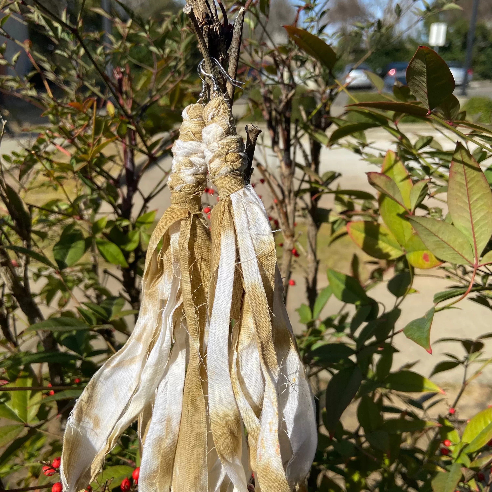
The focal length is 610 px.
> how far away is the green leaf at pixel x=393, y=106 from the camera in this shot
In cm, please. Answer in a sentence.
The camera is separated from the green leaf at pixel x=393, y=106 by 28.6 centimeters.
> what is distance of the bare twig at pixel x=234, y=53 to the camera
In cm, please. Answer in a sentence.
The distance between the lens and the bare twig at pixel x=234, y=53 is 26.8 centimeters.
> Out of point x=284, y=365 and point x=372, y=228, which is closer in? Answer in a sentence.
In this photo, of point x=284, y=365 and point x=372, y=228, the one closer to the camera is point x=284, y=365.
> How far away from the viewer does the knotted fabric knot at pixel x=223, y=148 sit (cm)? Answer in a sentence.
Looking through the camera, the knotted fabric knot at pixel x=223, y=148 is about 25.3 centimeters away.
> Can you tell how far the silver ear wire hook at pixel x=214, y=78 is from the camera (cm)? Answer in a sentence.
From the look of it, the silver ear wire hook at pixel x=214, y=78 is 26.2 centimeters from the camera.
> Estimate, in the real 3D scene, the distance from the green leaf at pixel x=393, y=106 to the knotted fabric knot at pixel x=223, y=148. In cm, please. Answer in a sentence.
The knotted fabric knot at pixel x=223, y=148 lies at a distance from the green leaf at pixel x=393, y=106 of about 8.9 centimeters.
